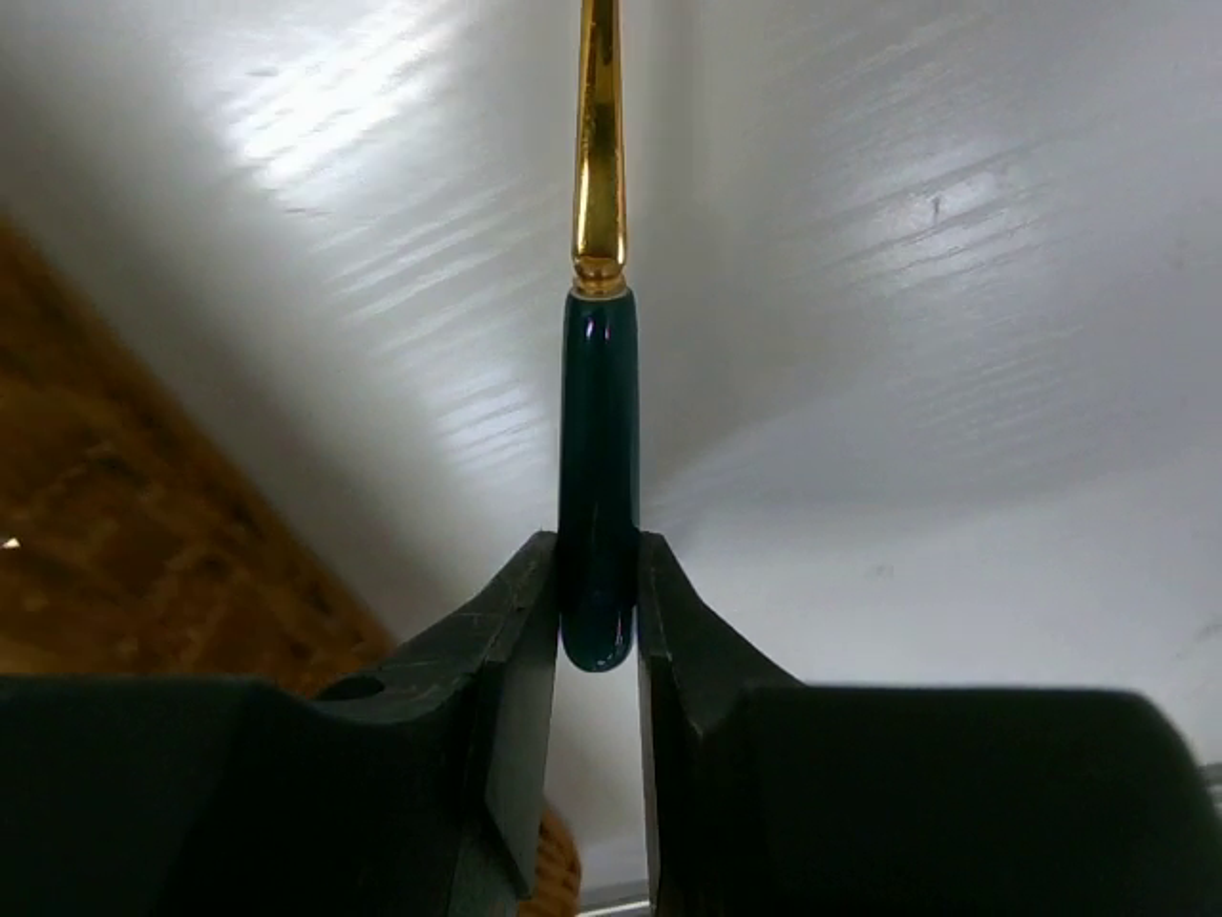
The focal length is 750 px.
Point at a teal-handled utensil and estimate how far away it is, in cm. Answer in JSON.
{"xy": [596, 539], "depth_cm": 13.2}
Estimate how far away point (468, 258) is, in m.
0.130
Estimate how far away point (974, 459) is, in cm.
15.3
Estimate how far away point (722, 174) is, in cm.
12.1
